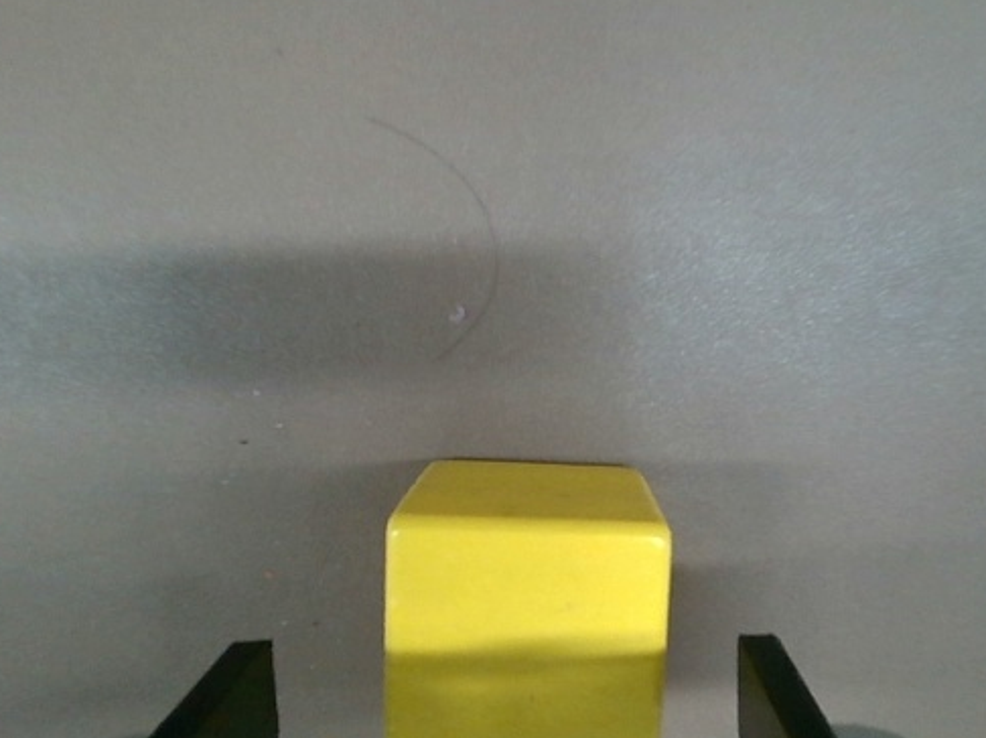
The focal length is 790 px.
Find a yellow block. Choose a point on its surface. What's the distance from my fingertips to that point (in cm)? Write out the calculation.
Where the fingertips would meet: at (507, 651), depth ≈ 16.4 cm
Yellow block: at (528, 570), depth ≈ 13.5 cm
Forward = object depth − fingertip depth = 13.5 − 16.4 = -2.9 cm
Right of the fingertips ≈ 0.6 cm
Down from the fingertips ≈ -2.5 cm
Total distance = √(forward² + right² + down²) = √((-2.9)² + 0.6² + (-2.5)²) = 3.9 cm
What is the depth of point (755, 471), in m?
0.179
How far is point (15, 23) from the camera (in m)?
0.169
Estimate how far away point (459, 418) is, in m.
0.177
